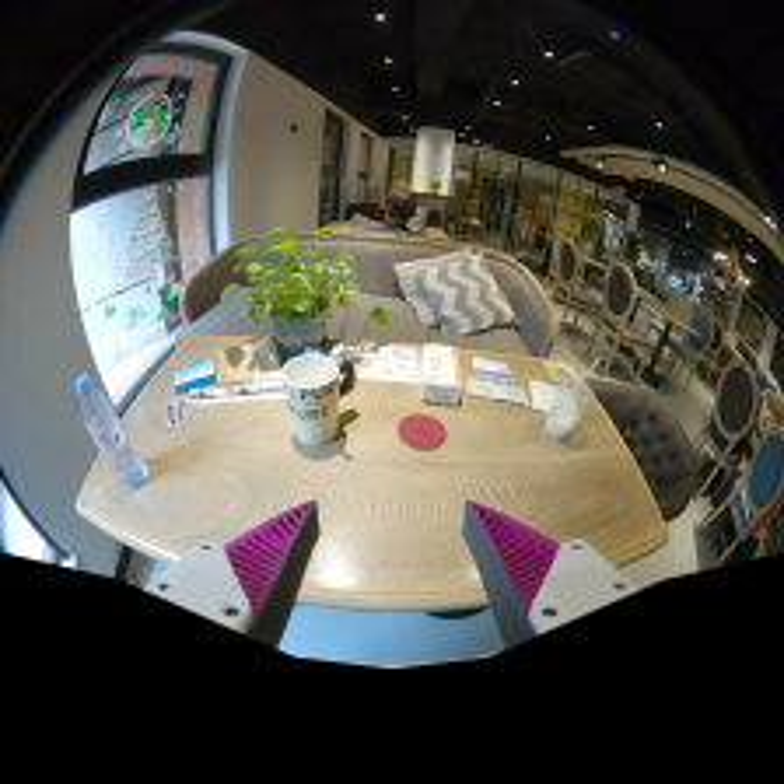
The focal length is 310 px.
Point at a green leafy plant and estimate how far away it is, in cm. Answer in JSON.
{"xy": [295, 281], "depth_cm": 58.8}
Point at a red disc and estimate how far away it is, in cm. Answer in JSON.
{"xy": [418, 432], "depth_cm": 55.3}
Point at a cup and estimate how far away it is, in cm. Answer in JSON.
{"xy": [313, 386], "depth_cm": 42.4}
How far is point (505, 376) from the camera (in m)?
0.70
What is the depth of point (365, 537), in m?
0.38
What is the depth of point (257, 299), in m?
0.62
